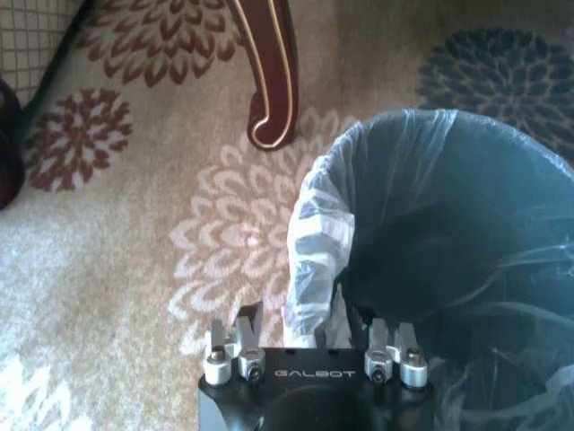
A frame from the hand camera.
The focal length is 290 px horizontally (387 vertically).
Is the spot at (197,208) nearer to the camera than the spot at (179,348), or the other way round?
The spot at (179,348)
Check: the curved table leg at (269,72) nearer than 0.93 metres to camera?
Yep
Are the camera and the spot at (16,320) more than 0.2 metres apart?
Yep
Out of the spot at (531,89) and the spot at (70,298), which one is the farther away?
The spot at (531,89)
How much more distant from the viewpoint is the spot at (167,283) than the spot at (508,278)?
~0.198 metres
